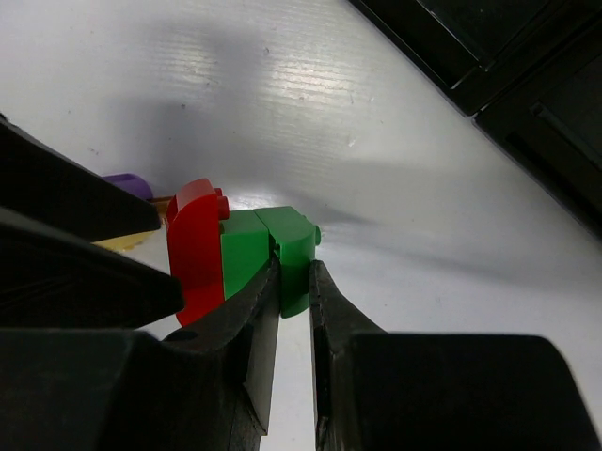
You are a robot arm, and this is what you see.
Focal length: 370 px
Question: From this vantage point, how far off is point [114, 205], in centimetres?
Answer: 18.7 centimetres.

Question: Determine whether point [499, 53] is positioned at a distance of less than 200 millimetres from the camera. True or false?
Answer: True.

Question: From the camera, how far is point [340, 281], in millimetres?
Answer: 233 millimetres.

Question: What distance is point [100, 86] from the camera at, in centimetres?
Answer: 24.2 centimetres.

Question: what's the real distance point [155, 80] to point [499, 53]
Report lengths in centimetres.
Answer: 19.4 centimetres.

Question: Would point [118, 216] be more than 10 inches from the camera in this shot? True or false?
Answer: False.

